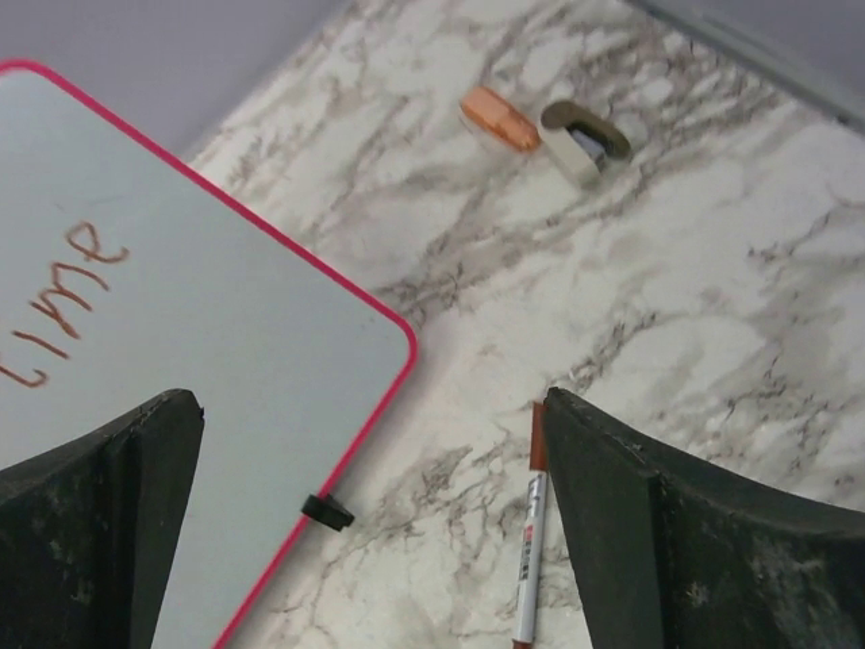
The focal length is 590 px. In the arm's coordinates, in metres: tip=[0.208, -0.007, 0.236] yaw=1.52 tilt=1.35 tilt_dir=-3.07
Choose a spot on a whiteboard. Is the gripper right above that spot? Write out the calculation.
Whiteboard: at (62, 283)
Going straight down, the gripper lands at: (583, 516)
Error right in the image ≈ -0.233 m
Error up in the image ≈ 0.123 m
Image right, in the arm's axes = (cos(yaw), sin(yaw)) = (cos(1.52), sin(1.52)) = (0.051, 0.999)
Image up, in the arm's axes = (-sin(yaw), cos(yaw)) = (-0.999, 0.051)
Move = error right × image right + error up × image up = -0.233 × (0.051, 0.999) + 0.123 × (-0.999, 0.051) = (-0.135, -0.226) m
Goal = tip + move = (0.208, -0.007) + (-0.135, -0.226) = (0.073, -0.233) m
Length of the move = √((-0.135)² + (-0.226)²) = 0.263 m
Lined up (within 0.02 m)? 0.263 ≥ 0.02, so no
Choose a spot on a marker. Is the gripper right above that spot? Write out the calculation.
Marker: at (535, 517)
Going straight down, the gripper lands at: (583, 516)
Error right in the image ≈ -0.025 m
Error up in the image ≈ 0.000 m
Image right, in the arm's axes = (cos(yaw), sin(yaw)) = (cos(1.52), sin(1.52)) = (0.051, 0.999)
Image up, in the arm's axes = (-sin(yaw), cos(yaw)) = (-0.999, 0.051)
Move = error right × image right + error up × image up = -0.025 × (0.051, 0.999) + 0.000 × (-0.999, 0.051) = (-0.001, -0.025) m
Goal = tip + move = (0.208, -0.007) + (-0.001, -0.025) = (0.207, -0.032) m
Length of the move = √((-0.001)² + (-0.025)²) = 0.025 m
Lined up (within 0.02 m)? 0.025 ≥ 0.02, so no
